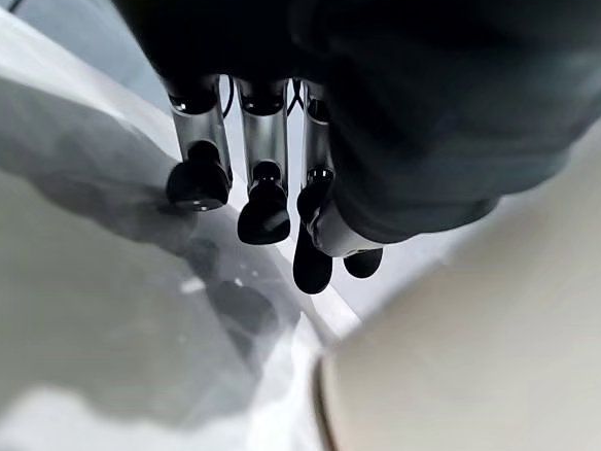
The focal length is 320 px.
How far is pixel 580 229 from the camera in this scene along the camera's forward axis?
4.58 inches

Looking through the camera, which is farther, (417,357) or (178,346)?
(417,357)

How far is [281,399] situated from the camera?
8.4cm

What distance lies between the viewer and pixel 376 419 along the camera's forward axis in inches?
3.57

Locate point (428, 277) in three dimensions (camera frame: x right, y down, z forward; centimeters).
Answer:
(4.6, 1.9, 11.2)

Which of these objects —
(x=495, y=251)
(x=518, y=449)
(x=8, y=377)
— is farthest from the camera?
(x=495, y=251)

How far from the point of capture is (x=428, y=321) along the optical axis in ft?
0.333

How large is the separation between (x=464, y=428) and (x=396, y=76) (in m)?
0.088

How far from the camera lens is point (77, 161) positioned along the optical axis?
0.305 feet

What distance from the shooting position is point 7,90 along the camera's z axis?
9.3 centimetres

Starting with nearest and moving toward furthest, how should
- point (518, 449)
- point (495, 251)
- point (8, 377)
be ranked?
point (8, 377), point (518, 449), point (495, 251)

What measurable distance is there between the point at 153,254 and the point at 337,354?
7.3 centimetres

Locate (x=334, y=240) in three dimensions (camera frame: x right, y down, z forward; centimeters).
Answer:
(1.1, 0.5, 10.2)

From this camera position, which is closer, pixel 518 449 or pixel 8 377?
pixel 8 377

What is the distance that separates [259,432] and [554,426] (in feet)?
0.245

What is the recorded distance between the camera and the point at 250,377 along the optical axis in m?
0.079

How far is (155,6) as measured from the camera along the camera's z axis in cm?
6.7

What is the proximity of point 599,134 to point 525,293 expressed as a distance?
10.2 centimetres

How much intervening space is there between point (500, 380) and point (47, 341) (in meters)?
0.101

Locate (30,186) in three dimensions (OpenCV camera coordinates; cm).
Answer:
(-5.7, -0.8, 7.1)

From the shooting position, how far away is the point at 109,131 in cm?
12.6

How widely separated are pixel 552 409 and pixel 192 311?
9.5 cm

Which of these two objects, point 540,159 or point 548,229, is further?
point 548,229
